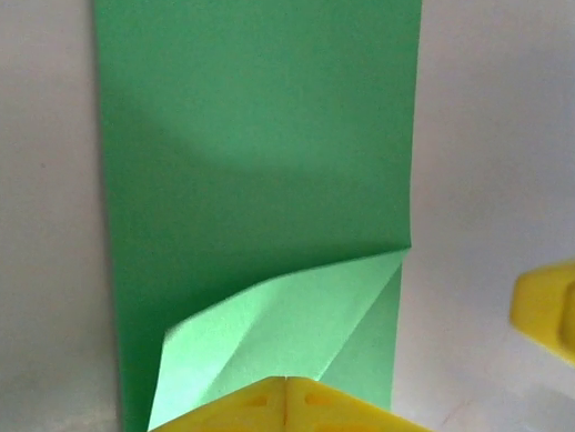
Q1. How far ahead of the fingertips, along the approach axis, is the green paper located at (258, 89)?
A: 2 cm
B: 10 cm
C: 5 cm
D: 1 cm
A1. C

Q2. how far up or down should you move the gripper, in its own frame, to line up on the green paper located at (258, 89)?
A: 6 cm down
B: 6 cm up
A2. B

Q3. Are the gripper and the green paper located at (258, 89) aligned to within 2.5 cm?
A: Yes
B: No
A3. B

